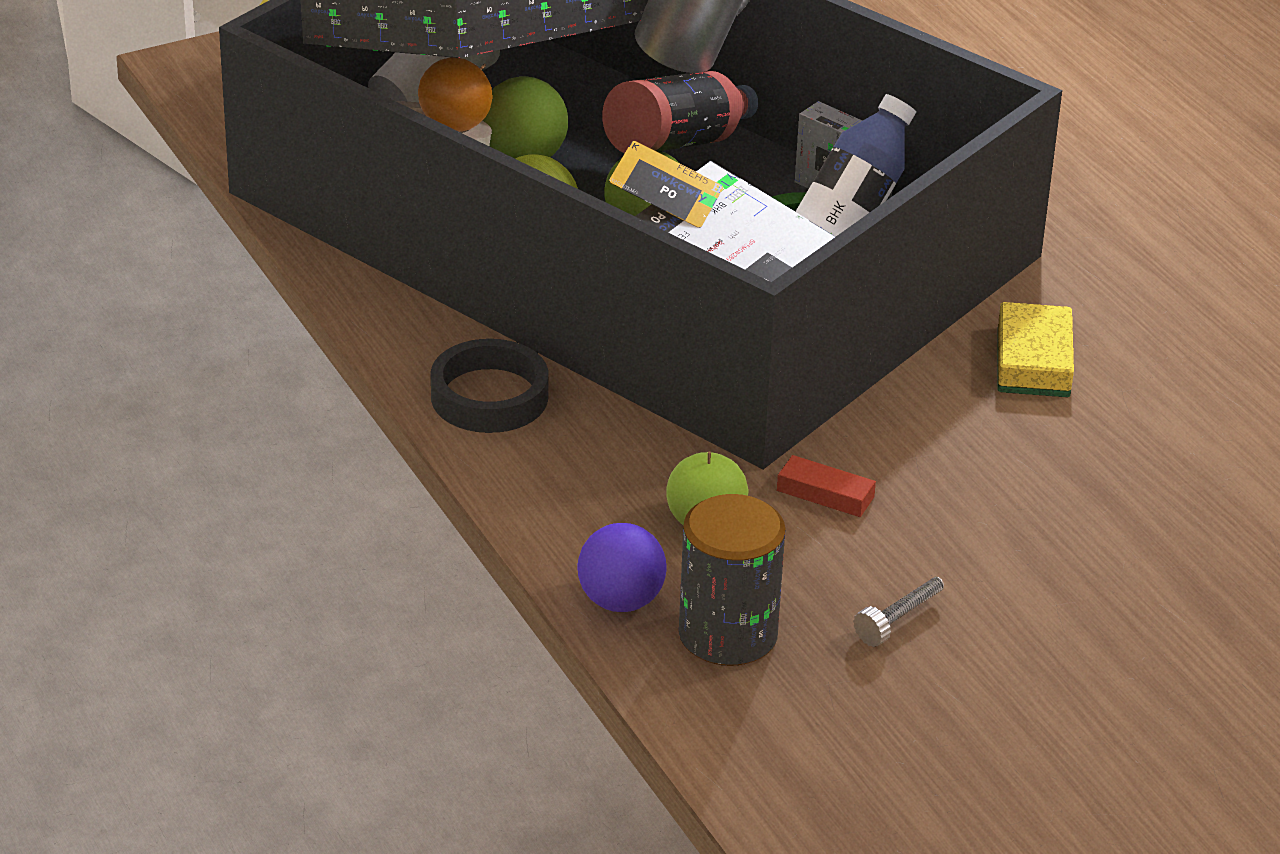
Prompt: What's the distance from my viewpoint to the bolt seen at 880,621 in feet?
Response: Maybe 7.7 ft.

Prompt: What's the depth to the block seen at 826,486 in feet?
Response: 8.1 ft or so.

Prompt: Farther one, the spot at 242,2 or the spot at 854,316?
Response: Looks like the spot at 242,2.

